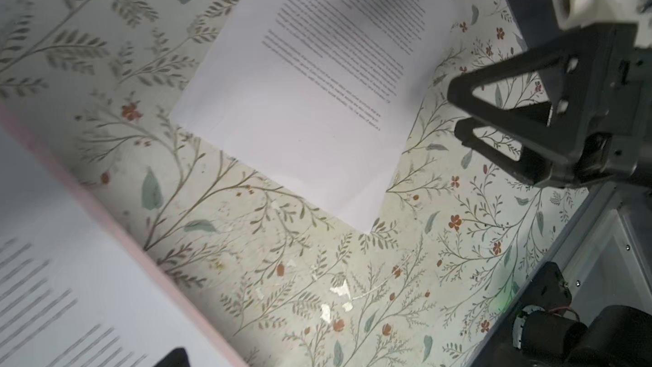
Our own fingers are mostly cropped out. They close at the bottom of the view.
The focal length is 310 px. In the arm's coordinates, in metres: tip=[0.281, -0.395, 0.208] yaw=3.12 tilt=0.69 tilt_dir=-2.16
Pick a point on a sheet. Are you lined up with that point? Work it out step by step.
Sheet: pixel (305, 93)
Spot straight below the gripper: (247, 273)
Gap right in the image ≈ 0.051 m
Gap up in the image ≈ 0.159 m
Image right, in the arm's axes = (cos(yaw), sin(yaw)) = (cos(3.12), sin(3.12)) = (-1.000, 0.022)
Image up, in the arm's axes = (-sin(yaw), cos(yaw)) = (-0.022, -1.000)
Move = gap right · image right + gap up · image up = 0.051 · (-1.000, 0.022) + 0.159 · (-0.022, -1.000) = (-0.054, -0.158) m
Target = tip + move = (0.281, -0.395) + (-0.054, -0.158) = (0.227, -0.553) m
Length of the move = √((-0.054)² + (-0.158)²) = 0.167 m
Lined up (within 0.02 m)? 0.167 ≥ 0.02, so no
